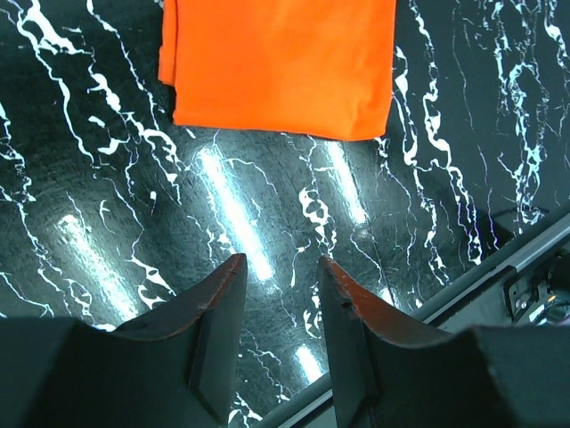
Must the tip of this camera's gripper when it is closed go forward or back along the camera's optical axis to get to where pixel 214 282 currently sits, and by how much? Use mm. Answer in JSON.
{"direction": "back", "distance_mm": 43}

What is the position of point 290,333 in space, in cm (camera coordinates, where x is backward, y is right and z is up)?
(-35.9, 0.5, -12.0)

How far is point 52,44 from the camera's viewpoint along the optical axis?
24.0 centimetres

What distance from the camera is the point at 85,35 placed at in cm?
24.7

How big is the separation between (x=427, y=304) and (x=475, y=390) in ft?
1.435

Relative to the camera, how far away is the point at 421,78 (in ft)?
1.203

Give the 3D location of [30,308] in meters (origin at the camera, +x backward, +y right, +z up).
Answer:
(-0.263, -0.196, -0.070)

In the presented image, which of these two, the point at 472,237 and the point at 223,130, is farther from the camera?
the point at 472,237

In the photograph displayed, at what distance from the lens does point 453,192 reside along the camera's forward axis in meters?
0.413

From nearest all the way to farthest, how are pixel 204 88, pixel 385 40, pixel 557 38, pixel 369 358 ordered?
pixel 369 358, pixel 204 88, pixel 385 40, pixel 557 38

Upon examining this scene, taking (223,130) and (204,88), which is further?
(223,130)

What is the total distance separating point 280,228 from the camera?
0.333 meters

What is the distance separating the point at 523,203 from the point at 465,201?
111mm

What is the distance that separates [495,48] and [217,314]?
0.463 metres

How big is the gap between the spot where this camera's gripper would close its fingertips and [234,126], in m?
0.169

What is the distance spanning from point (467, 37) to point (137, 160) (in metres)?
0.369

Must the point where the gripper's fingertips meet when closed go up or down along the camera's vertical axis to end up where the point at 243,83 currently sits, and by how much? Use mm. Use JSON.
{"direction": "up", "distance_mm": 124}

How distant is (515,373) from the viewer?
30 millimetres

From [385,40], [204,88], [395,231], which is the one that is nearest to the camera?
[204,88]

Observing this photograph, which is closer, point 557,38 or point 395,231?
point 395,231

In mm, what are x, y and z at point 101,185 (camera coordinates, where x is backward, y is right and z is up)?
(-268, -144, 24)

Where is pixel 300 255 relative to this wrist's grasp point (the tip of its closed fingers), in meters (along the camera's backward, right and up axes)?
(-0.198, 0.016, -0.019)

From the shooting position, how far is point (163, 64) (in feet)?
0.853

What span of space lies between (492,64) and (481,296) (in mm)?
293

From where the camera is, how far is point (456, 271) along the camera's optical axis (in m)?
0.439

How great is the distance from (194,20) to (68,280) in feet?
0.727

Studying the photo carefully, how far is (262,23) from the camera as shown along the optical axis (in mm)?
267
